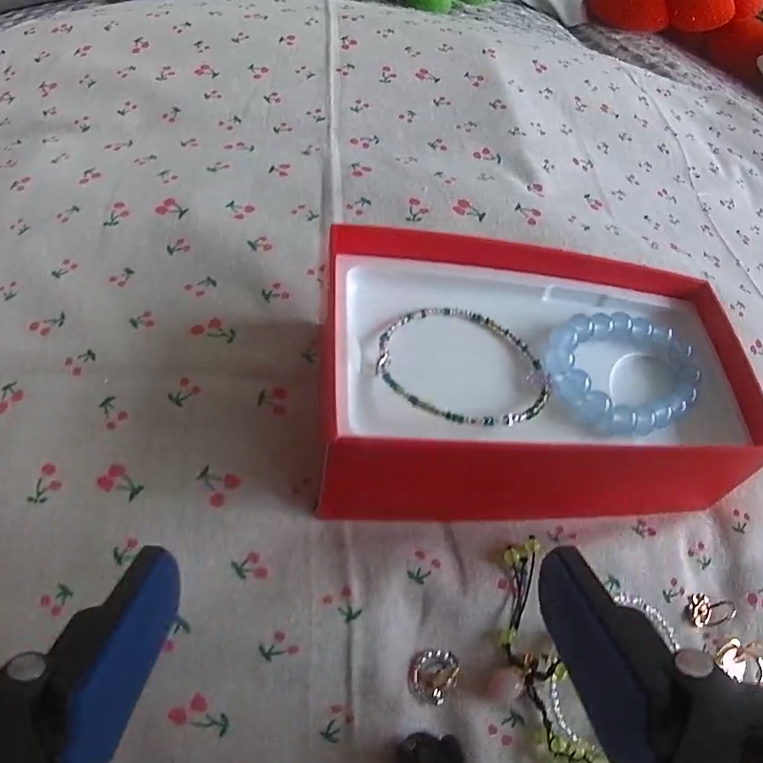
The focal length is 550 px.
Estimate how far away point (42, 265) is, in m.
0.233
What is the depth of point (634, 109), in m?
0.372
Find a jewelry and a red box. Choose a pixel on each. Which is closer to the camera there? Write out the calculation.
Jewelry: pixel (425, 312), depth ≈ 20.1 cm
Red box: pixel (435, 481), depth ≈ 16.6 cm
Compare the depths: 16.6 < 20.1
Closer to the camera: red box
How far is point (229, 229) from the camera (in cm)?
25.3
